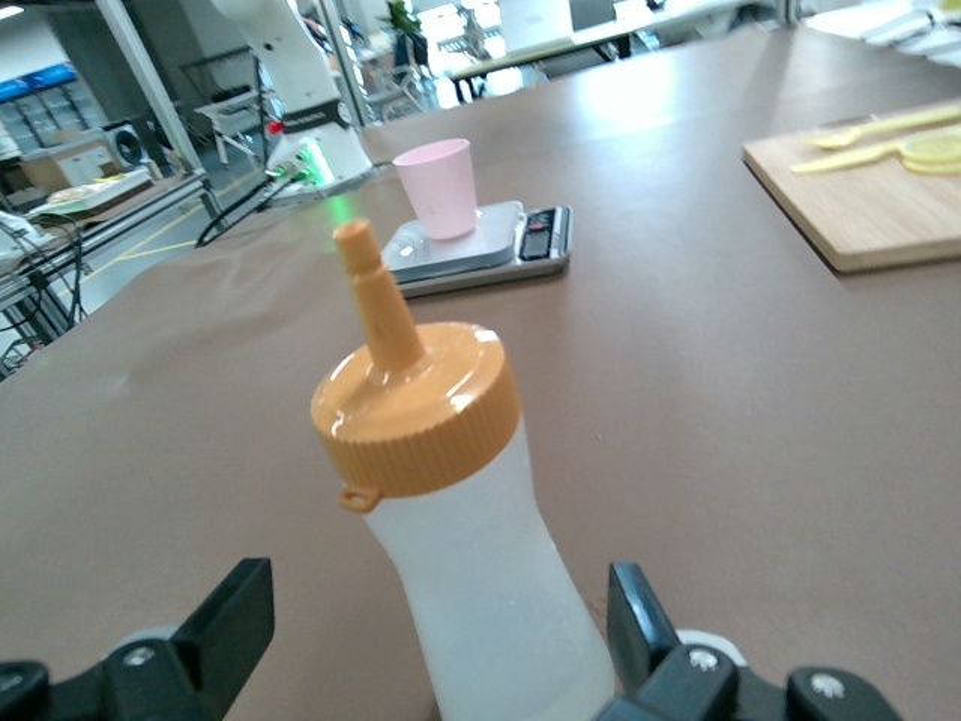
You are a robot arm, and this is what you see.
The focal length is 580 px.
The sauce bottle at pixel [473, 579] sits 1.2 cm from the gripper's fingertips.
